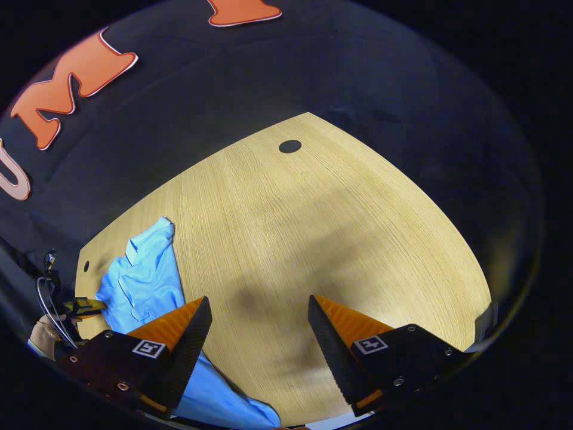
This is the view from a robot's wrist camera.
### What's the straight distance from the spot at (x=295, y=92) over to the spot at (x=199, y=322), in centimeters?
55.0

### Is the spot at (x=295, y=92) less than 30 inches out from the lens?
Yes

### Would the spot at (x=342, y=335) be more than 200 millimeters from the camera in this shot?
No

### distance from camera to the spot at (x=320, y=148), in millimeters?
395

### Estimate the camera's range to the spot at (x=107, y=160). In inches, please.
11.9

